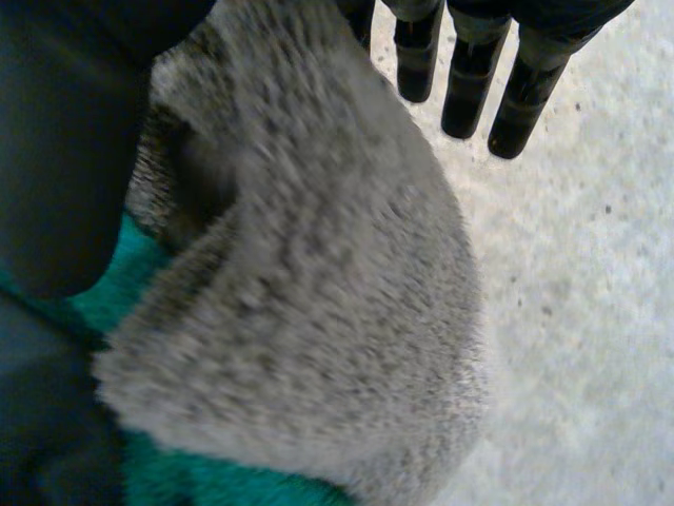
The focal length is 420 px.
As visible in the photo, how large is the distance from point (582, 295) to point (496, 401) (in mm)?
164

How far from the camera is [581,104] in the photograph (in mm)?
512

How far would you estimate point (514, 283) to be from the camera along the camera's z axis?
509 millimetres

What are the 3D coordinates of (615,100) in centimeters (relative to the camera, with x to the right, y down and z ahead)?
(34.8, -18.3, 50.6)

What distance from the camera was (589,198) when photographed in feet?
1.64

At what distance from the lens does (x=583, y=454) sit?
48.1 cm

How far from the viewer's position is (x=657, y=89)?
0.50 m

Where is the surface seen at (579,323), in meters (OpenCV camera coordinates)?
(0.294, 0.088, 0.492)

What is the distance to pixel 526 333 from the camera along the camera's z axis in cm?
50.2

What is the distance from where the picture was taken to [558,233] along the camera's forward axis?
1.654 ft

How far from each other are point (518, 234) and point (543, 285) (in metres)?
0.07

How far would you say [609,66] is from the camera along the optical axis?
1.675 feet

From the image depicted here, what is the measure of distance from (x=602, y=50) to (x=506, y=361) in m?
0.41

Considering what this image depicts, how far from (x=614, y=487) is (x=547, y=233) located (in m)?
0.30
